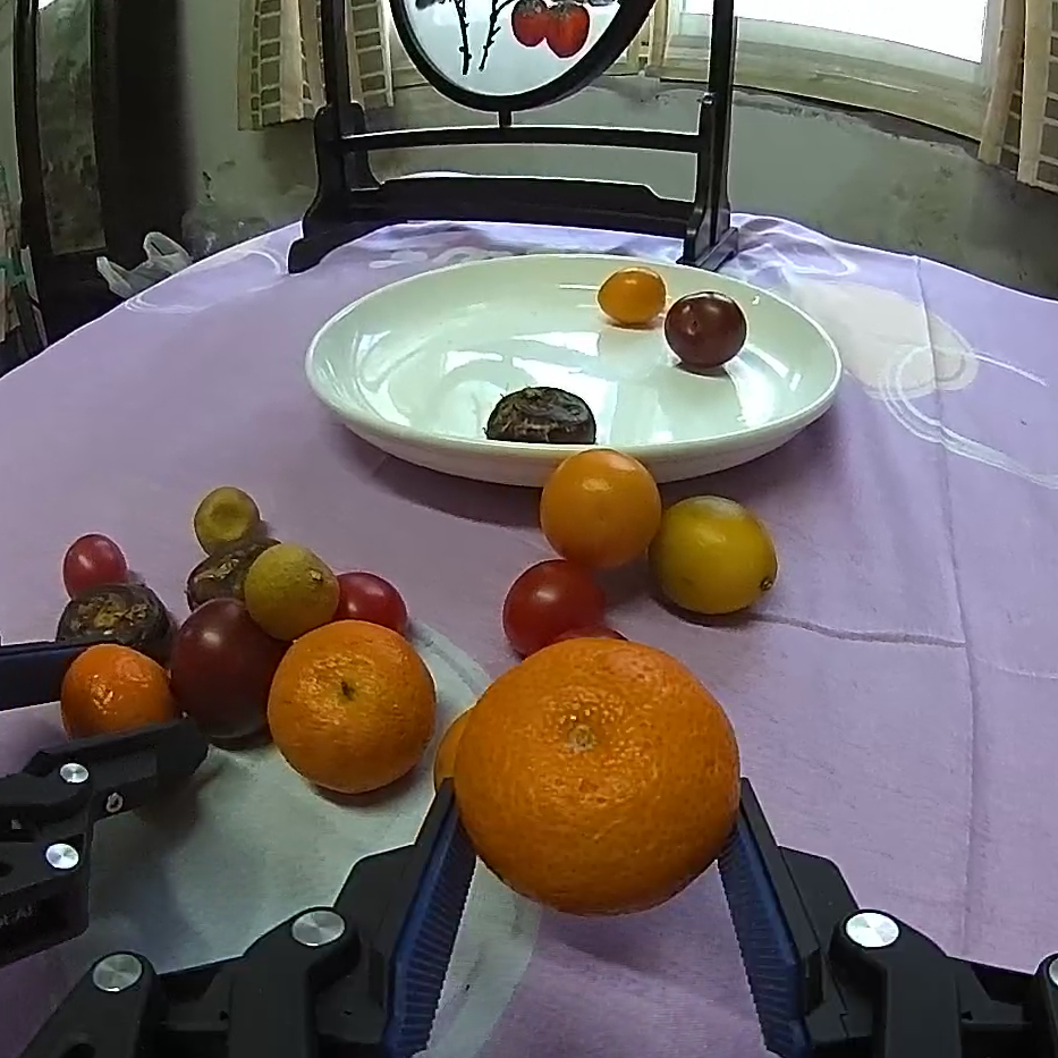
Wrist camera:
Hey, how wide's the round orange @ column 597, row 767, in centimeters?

Approximately 4.5 cm

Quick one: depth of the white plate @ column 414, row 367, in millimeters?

Approximately 339 mm

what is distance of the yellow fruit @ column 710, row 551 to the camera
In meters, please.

Approximately 0.209 m

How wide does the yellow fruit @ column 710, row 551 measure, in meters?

Approximately 0.039 m

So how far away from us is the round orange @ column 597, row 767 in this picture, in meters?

Approximately 0.099 m

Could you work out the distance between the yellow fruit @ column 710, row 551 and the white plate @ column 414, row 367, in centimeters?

Approximately 21.4 cm

